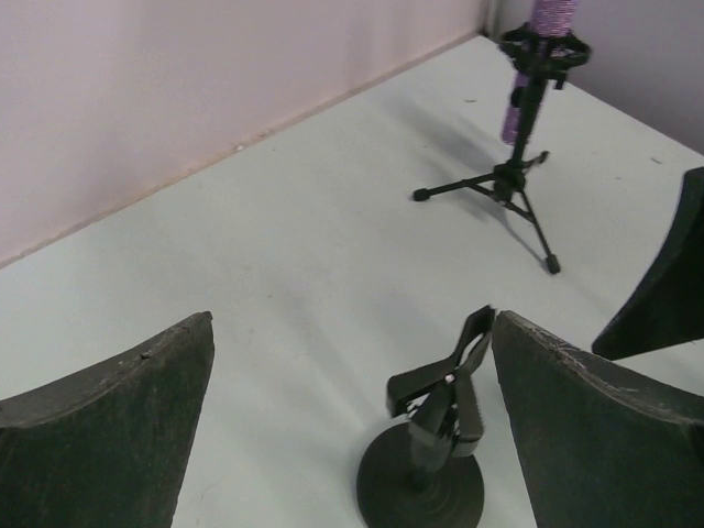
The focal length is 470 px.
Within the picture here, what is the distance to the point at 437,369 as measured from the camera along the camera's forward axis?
24.0cm

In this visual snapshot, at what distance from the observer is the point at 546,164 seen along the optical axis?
637 mm

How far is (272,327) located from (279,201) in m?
0.189

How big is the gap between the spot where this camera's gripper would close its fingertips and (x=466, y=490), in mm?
319

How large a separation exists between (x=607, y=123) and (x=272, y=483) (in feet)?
2.124

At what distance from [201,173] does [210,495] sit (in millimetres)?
429

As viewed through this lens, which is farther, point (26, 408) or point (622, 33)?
point (622, 33)

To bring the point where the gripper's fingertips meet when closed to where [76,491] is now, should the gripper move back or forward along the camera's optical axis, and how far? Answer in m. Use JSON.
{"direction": "back", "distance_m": 0.072}

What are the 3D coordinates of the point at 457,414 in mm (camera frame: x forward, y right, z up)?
(230, 51, -73)

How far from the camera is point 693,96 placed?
25.88 inches

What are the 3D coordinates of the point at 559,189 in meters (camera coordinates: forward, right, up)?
(0.608, 0.268, 0.096)

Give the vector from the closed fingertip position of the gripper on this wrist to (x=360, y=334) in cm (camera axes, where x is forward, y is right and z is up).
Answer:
(35.5, 0.9, -5.6)

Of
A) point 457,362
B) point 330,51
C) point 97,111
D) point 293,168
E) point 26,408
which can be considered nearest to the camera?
point 26,408

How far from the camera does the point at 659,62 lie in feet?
2.203

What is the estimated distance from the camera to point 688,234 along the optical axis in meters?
0.256

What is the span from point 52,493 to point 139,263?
0.556 metres

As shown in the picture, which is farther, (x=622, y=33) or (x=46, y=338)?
(x=622, y=33)

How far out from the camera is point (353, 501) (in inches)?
16.12

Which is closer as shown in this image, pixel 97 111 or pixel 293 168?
pixel 97 111

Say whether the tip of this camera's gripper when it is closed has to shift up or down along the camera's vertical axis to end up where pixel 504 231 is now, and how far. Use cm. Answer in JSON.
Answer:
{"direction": "up", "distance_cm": 5.9}

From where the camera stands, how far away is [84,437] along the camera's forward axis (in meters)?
0.079

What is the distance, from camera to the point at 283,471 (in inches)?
16.86

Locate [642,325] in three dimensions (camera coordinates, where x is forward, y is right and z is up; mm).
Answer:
(275, 172, -36)

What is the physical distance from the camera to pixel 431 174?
64.1 cm

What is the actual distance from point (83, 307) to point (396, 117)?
1.633 feet

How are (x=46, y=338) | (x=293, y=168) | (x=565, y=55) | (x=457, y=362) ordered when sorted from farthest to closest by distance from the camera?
(x=293, y=168) > (x=46, y=338) > (x=565, y=55) > (x=457, y=362)

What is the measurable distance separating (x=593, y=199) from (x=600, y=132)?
137 millimetres
